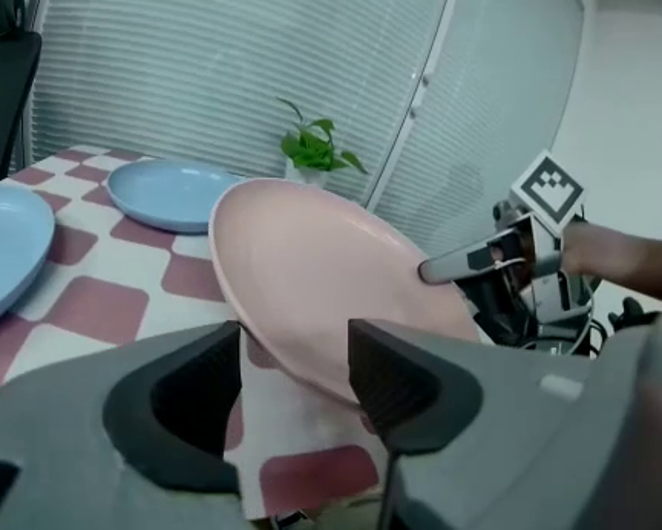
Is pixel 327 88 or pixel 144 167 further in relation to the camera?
pixel 327 88

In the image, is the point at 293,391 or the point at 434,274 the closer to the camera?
the point at 293,391

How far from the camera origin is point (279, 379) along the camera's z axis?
0.191 metres

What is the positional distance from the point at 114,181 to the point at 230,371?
0.361m

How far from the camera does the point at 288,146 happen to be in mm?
462

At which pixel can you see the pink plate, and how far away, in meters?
(324, 282), 0.169 meters

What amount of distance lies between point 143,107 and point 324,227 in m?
0.566

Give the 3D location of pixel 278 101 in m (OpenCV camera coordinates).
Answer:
(-0.124, -0.406, 0.473)

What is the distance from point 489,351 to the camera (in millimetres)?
67

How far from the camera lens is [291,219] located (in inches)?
7.33

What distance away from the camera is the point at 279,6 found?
31.8 centimetres

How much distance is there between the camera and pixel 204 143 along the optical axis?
471 millimetres

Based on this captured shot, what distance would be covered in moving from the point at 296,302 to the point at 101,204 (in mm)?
339

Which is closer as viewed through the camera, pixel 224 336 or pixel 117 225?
pixel 224 336

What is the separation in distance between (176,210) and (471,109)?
0.965 meters

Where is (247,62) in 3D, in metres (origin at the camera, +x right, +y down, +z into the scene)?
(-0.185, -0.472, 0.383)

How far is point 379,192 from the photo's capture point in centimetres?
73.3

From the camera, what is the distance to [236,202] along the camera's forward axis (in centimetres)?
13.8
